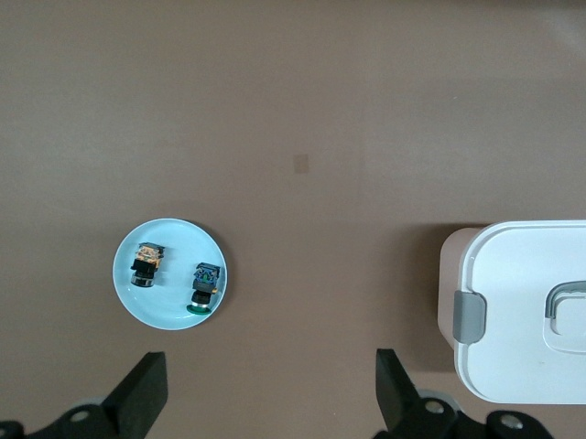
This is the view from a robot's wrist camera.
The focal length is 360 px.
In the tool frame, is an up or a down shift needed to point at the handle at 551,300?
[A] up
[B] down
[B] down
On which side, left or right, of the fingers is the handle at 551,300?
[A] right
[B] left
[A] right
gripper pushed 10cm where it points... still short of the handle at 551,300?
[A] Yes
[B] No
[A] Yes
